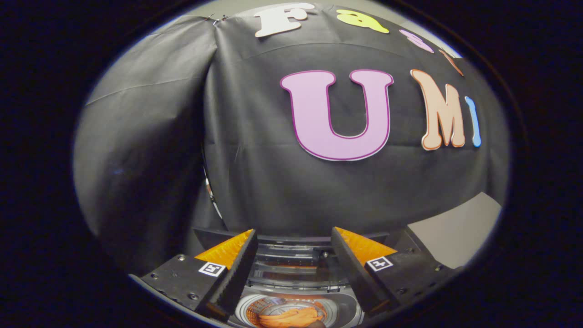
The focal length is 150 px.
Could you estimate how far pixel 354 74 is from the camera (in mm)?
294

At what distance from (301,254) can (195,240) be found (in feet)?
1.08

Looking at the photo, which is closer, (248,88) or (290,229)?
(248,88)

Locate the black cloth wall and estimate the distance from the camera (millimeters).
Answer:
(319, 182), 419 millimeters

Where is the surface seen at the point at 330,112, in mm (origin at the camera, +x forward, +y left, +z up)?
(352, -91, 171)

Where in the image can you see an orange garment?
(289, 318)

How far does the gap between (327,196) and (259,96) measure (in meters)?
0.38

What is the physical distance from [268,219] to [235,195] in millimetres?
138

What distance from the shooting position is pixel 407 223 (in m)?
0.40

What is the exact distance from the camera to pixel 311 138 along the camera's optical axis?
0.39m

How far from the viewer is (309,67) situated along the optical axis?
0.31m

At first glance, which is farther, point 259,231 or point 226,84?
point 259,231

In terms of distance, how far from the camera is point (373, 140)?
1.164 feet

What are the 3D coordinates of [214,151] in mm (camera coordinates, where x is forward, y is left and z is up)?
(351, 214, 58)

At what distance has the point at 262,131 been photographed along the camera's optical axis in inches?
15.25

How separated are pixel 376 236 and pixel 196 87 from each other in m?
0.53

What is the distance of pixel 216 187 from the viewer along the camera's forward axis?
0.38m

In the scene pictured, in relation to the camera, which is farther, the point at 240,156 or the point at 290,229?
the point at 290,229

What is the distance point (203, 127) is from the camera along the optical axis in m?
0.33
